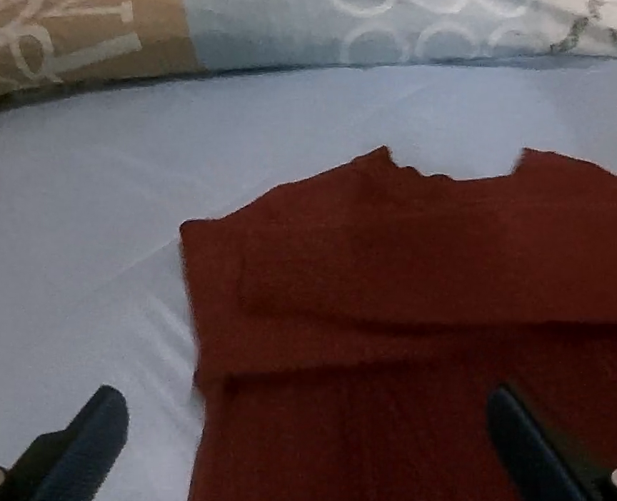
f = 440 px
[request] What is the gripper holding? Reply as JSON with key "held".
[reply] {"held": null}
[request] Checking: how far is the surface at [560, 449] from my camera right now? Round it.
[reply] 7cm
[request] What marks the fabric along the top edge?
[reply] pale letters and ring shapes
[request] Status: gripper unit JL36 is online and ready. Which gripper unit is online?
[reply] The gripper unit online is JL36.
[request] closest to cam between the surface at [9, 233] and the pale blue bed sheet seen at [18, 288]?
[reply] the pale blue bed sheet seen at [18, 288]
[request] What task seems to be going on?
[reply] The robot seems to be folding a garment on a bed.
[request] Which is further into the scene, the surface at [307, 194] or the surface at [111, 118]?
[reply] the surface at [111, 118]
